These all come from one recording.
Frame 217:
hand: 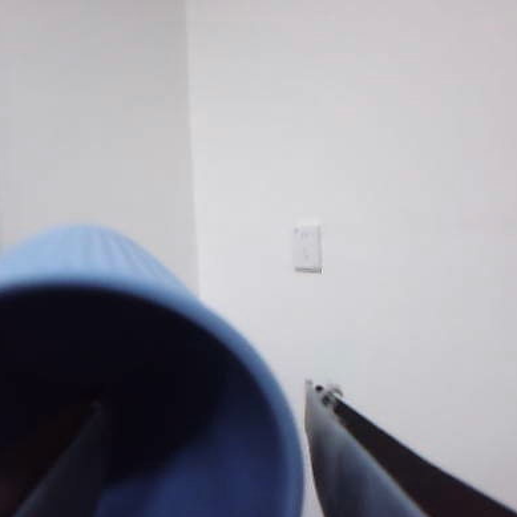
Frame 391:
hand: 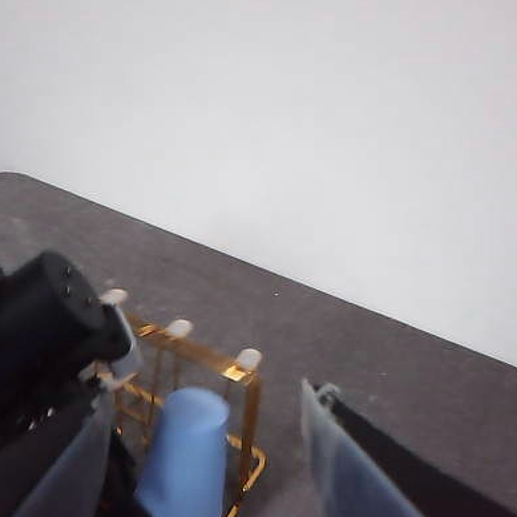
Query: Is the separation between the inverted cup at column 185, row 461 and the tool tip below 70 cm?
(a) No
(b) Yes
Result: b
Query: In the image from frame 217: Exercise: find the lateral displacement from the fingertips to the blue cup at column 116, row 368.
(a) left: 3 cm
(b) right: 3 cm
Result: a
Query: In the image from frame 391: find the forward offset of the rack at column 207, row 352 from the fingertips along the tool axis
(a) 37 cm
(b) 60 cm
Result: a
